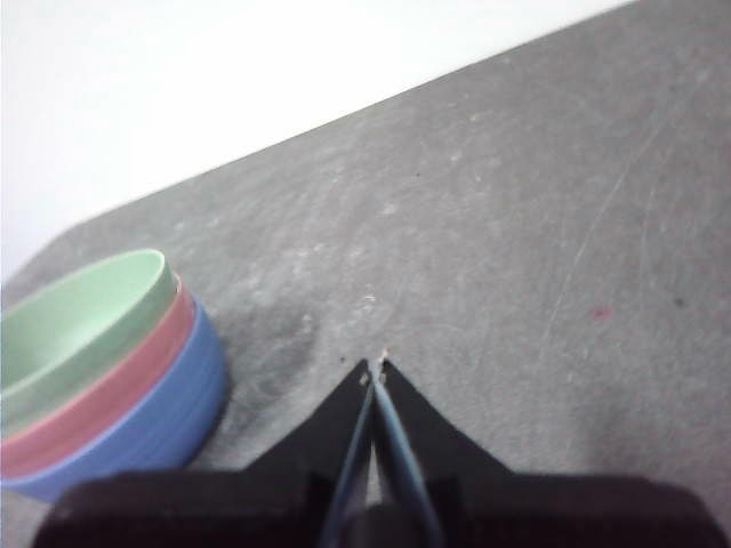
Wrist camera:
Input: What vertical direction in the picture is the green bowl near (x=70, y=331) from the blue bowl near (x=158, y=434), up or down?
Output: Up
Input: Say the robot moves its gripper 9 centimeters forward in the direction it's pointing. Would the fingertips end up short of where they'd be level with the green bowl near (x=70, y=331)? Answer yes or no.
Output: Yes
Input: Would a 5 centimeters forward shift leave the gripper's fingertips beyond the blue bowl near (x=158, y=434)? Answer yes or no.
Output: No
